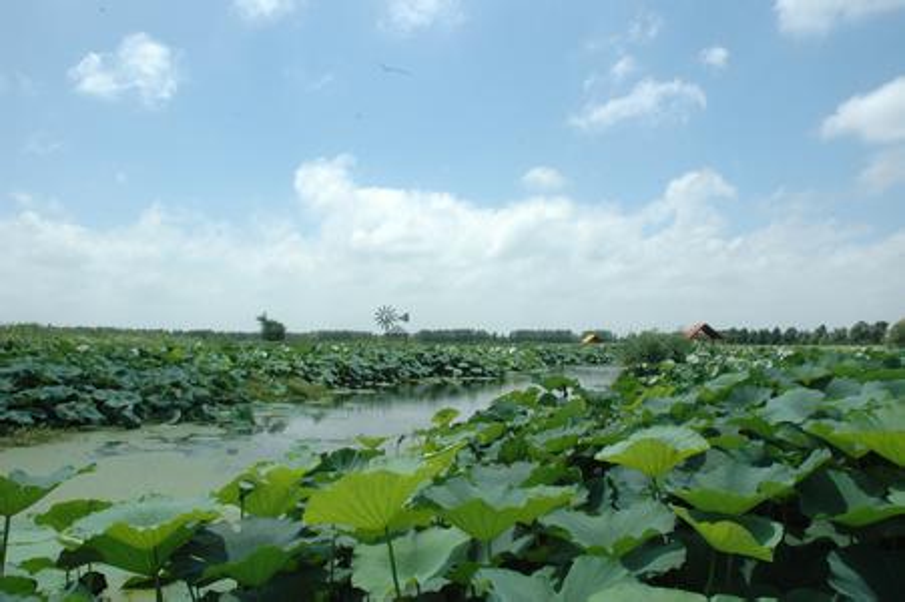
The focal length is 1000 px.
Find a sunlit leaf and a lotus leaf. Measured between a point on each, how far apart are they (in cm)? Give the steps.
Sunlit leaf: pixel (655, 450), depth ≈ 384.8 cm
Lotus leaf: pixel (615, 526), depth ≈ 368.3 cm
Gap in the image plane ≈ 31.2 cm
Depth gap = 384.8 - 368.3 = 16.5 cm
Total distance = sqrt(gap in the image plane^2 + depth gap^2) = sqrt(31.2^2 + 16.5^2) = 35.3 cm
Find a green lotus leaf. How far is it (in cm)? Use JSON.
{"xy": [741, 482], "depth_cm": 375.4}
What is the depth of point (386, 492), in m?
3.334
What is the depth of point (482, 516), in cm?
350.7
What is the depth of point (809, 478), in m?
3.738
